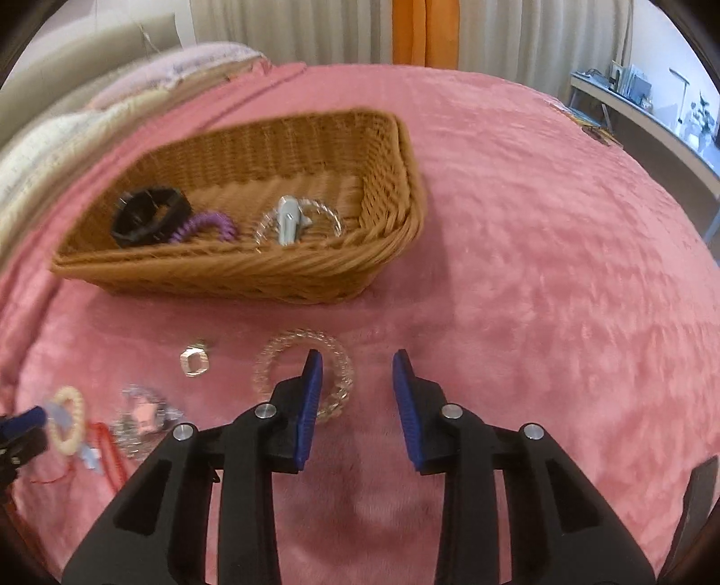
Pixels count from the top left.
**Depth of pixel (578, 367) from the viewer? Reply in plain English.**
Relative to the camera, pixel (578, 367) sits at a depth of 11.7 cm.

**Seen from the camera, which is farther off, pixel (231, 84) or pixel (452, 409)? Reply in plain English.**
Out of pixel (231, 84) and pixel (452, 409), the one further from the camera is pixel (231, 84).

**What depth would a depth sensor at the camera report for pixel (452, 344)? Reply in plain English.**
From where the picture was taken, pixel (452, 344) is about 13.4 cm away.

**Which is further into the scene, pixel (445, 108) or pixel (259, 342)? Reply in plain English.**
Of pixel (445, 108) and pixel (259, 342), the camera is farther from pixel (445, 108).

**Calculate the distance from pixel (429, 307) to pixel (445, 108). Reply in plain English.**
A straight line from pixel (429, 307) to pixel (445, 108) would be 43.3 cm long.

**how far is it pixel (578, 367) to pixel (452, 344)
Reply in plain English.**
Taking depth into account, pixel (578, 367) and pixel (452, 344) are 8.2 cm apart.

